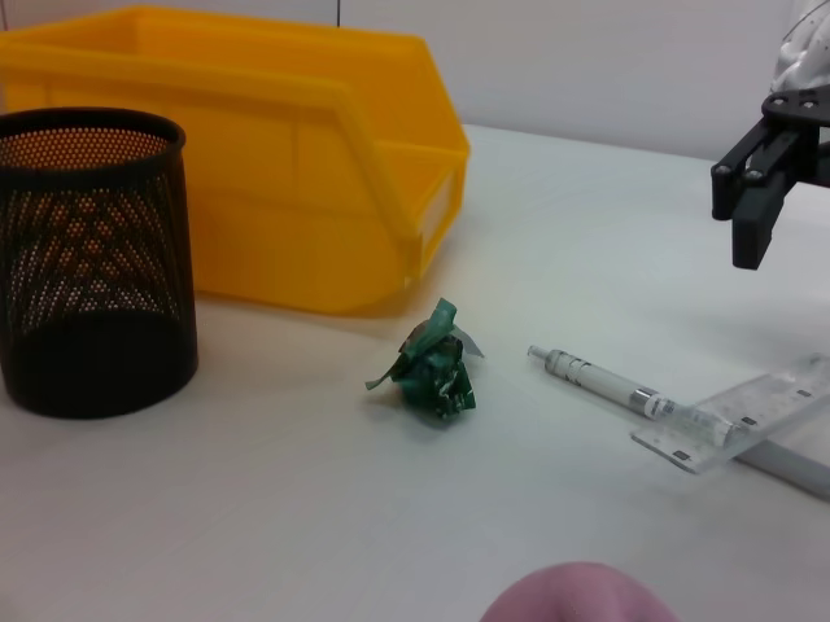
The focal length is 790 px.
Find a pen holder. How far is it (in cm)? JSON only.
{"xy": [96, 279], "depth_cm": 29.8}
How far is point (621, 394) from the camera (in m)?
0.346
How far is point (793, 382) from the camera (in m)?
0.374
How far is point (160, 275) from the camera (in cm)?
31.3
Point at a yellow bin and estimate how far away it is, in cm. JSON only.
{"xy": [327, 154], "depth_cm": 35.5}
